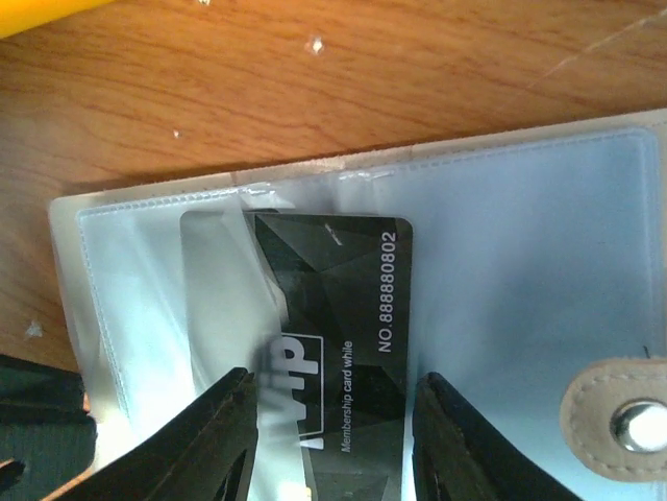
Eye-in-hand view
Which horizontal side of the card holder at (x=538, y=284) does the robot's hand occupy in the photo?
Left.

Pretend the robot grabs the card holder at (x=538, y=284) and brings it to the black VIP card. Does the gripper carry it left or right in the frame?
Left.

